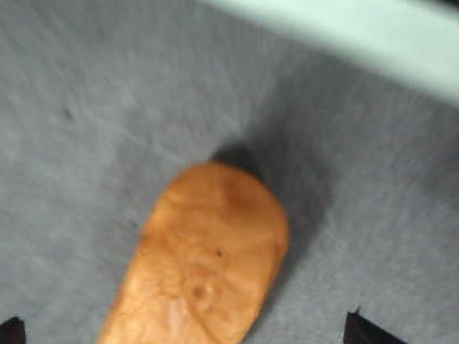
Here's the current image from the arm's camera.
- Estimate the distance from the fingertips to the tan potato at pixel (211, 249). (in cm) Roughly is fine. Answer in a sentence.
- The separation between the fingertips and the tan potato measures 5 centimeters.
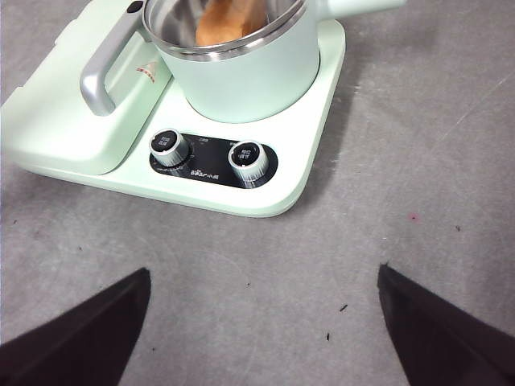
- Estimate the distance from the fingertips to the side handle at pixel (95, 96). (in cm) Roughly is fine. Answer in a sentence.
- The separation between the fingertips and the side handle at pixel (95, 96) measures 30 centimeters.
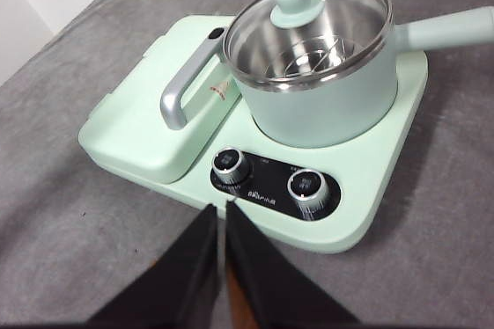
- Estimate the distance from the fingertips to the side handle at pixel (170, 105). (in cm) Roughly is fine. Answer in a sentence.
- The separation between the fingertips and the side handle at pixel (170, 105) measures 30 centimeters.
